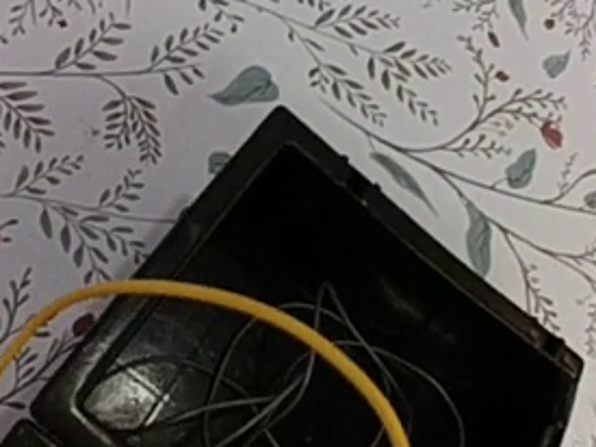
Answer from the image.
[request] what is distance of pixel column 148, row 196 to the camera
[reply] roughly 288 millimeters
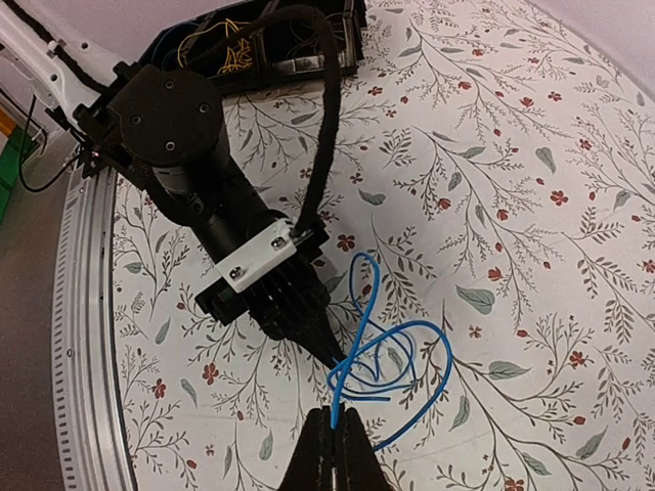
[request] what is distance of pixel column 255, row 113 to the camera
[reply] roughly 422 millimeters
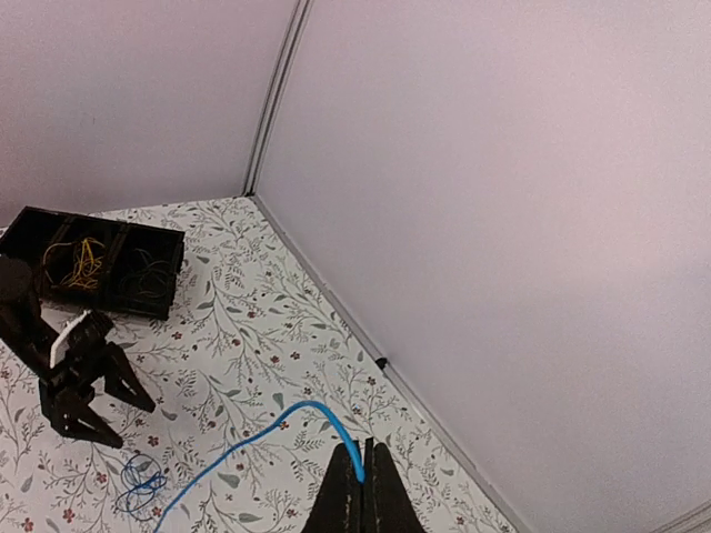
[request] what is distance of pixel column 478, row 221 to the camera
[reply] roughly 544 millimeters
